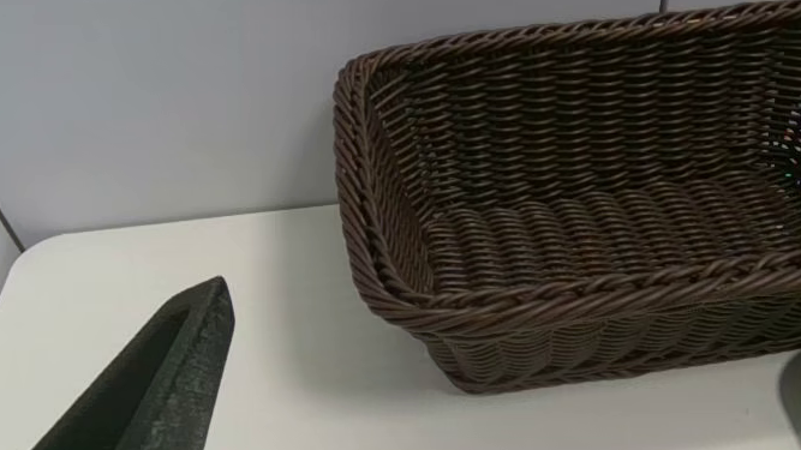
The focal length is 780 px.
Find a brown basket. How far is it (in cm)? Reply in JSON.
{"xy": [686, 286], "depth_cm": 29.6}
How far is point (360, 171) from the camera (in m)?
0.354
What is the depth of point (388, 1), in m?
0.404
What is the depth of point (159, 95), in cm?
43.0
